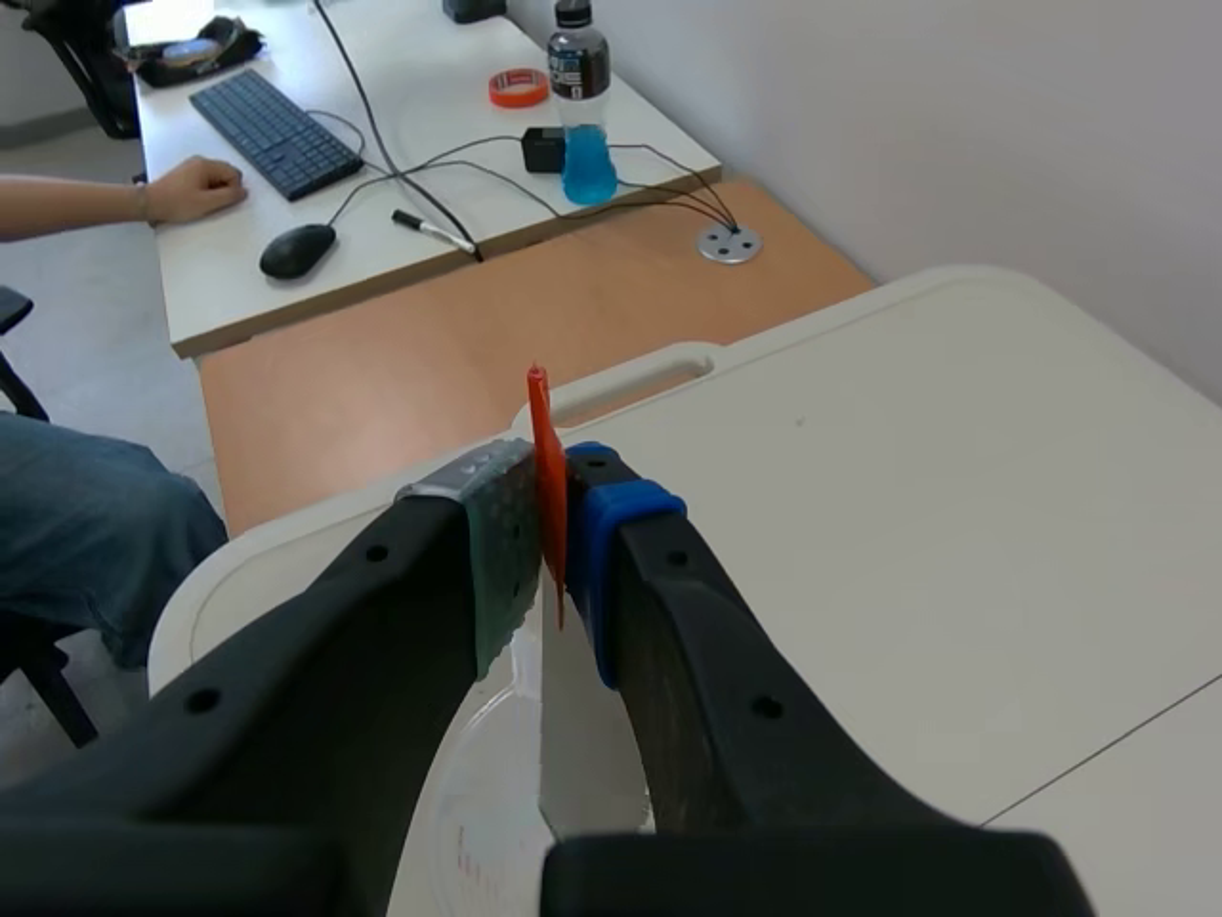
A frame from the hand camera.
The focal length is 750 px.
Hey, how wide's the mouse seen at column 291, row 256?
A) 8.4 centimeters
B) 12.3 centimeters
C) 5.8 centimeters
C) 5.8 centimeters
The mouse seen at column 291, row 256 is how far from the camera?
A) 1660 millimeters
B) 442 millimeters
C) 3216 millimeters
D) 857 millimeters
D) 857 millimeters
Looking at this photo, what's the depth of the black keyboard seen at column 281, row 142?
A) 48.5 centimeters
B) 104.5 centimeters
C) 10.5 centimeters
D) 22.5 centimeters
B) 104.5 centimeters
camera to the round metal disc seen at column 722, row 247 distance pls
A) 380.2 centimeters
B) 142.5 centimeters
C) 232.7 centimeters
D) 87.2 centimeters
D) 87.2 centimeters
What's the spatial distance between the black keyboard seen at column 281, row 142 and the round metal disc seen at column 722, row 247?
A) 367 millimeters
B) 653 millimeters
B) 653 millimeters
